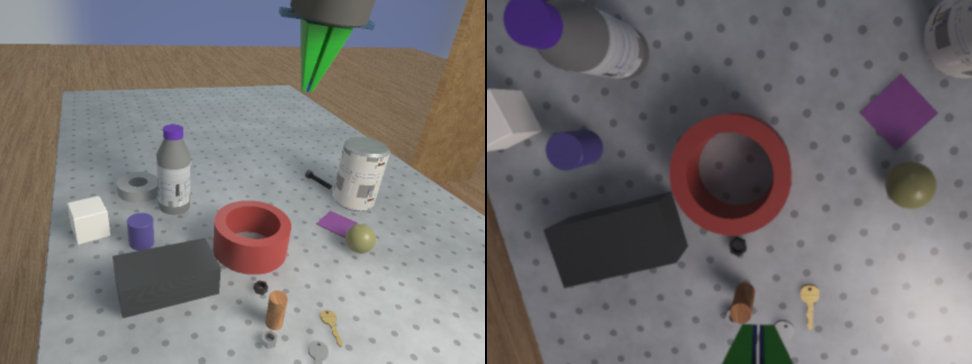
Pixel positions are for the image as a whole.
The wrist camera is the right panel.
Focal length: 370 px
[request] How far must the end effector move forward until its tips are level with the key at (810,299) in inches? A rough figure will do.
[reply] 8 inches.
[request] The bottle relative to the end effector axis, up/down, as seen from the wrist camera in inches? A rough figure will do.
[reply] Moving 4 inches up aligns it.
[request] How far does the arm still need to advance before the fingertips are even with the roll of tape at (709,204) in inches? A rough figure will do.
[reply] About 8 inches.
[request] How far are the tips of the gripper jaws from the tile at (899,111) in inches? A rough figure will do.
[reply] My estimate: 11 inches.
